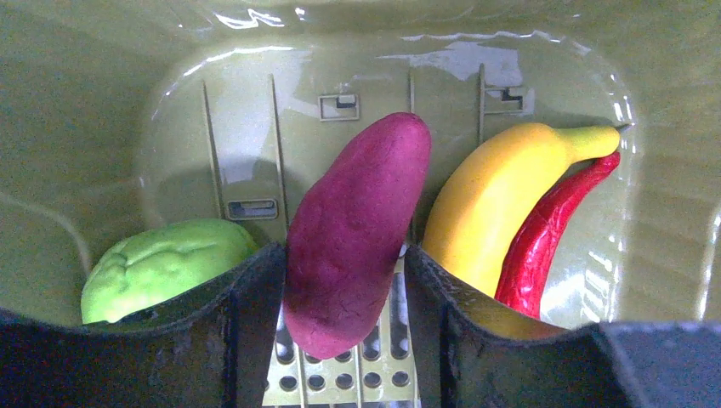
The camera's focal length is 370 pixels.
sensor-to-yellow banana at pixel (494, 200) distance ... 5.6 in
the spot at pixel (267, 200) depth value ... 7.1 in
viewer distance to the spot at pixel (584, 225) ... 7.2 in
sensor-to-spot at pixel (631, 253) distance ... 7.1 in
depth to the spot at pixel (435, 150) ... 6.9 in
